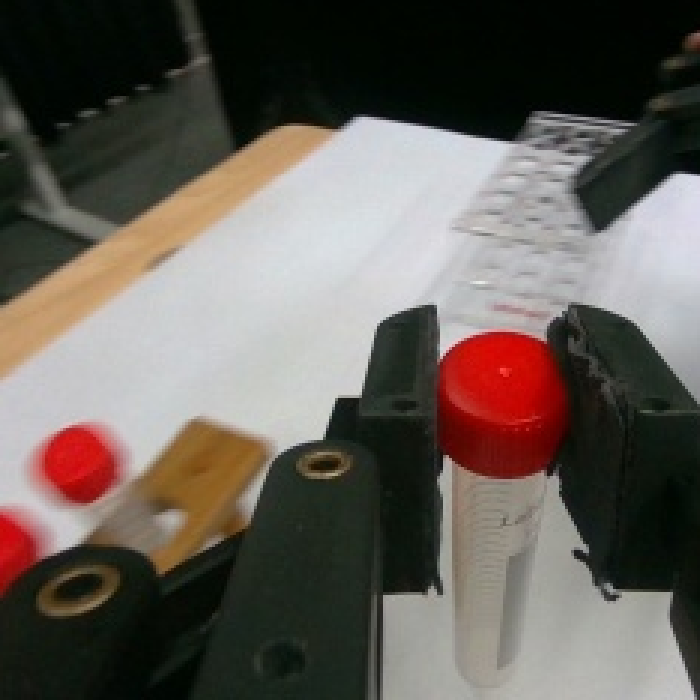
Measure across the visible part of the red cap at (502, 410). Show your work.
True size ~ 2.1 cm
Edges: (502, 333), (502, 477)
Size in the image = 477 - 333 = 144 px
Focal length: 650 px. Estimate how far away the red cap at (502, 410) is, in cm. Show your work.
Distance = focal length * true size / size in the image = 650 * 2.1 / 144 = 9.5 cm
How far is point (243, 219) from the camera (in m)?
0.517
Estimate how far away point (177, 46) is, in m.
2.437
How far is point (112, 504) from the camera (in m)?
0.186
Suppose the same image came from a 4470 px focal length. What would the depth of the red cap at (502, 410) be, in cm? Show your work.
Distance = focal length * true size / size in the image = 4470 * 2.1 / 144 = 65.2 cm
